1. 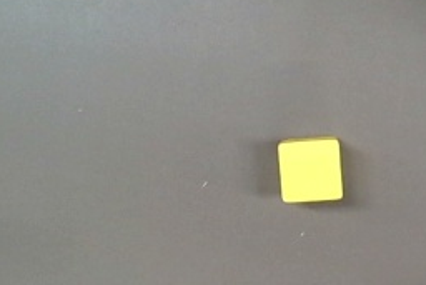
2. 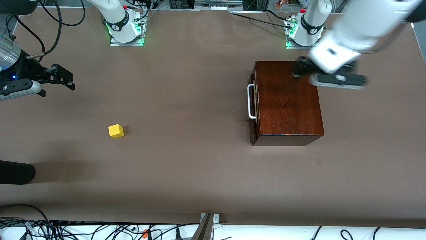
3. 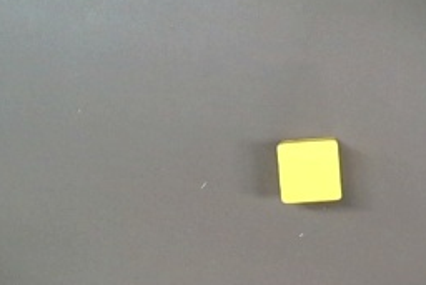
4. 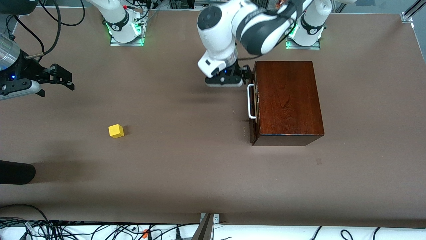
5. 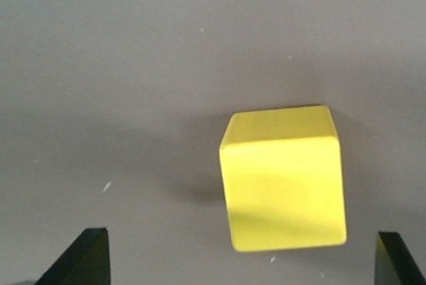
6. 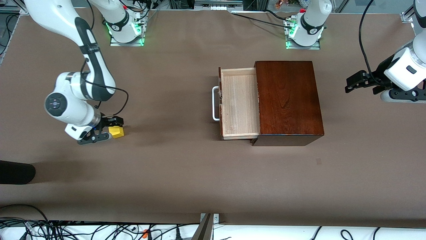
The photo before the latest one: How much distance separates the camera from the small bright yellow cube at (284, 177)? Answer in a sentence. The small bright yellow cube at (284, 177) is at a depth of 189 millimeters.
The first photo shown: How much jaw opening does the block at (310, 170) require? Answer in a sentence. The block at (310, 170) has a width of 54 millimeters.
